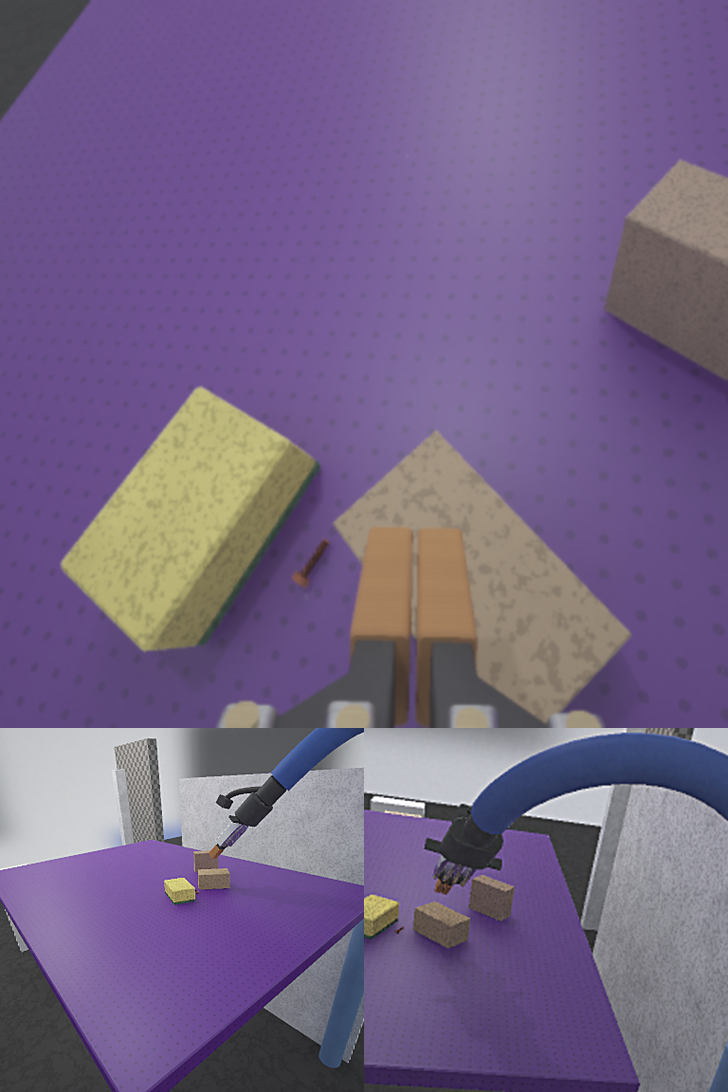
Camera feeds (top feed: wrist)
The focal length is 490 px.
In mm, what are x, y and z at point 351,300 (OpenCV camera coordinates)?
(-6, -36, 277)

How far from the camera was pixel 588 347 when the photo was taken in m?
0.222

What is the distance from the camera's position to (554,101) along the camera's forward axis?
0.302m

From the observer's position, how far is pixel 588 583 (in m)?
0.180

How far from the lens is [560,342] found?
228mm

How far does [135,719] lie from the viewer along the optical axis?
0.211 meters

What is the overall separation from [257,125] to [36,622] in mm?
339

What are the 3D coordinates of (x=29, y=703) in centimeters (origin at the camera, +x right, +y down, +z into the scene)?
(-14.5, 14.9, 22.8)

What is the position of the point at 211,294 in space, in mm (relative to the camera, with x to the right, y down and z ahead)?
(-93, -43, 311)

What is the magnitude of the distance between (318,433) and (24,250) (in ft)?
0.967

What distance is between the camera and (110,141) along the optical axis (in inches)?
16.84

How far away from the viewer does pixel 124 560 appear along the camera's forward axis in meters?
0.202

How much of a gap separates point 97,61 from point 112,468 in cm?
43.8

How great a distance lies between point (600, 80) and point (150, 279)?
318 millimetres

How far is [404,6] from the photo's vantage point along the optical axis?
0.400 meters

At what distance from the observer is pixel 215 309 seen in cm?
30.4
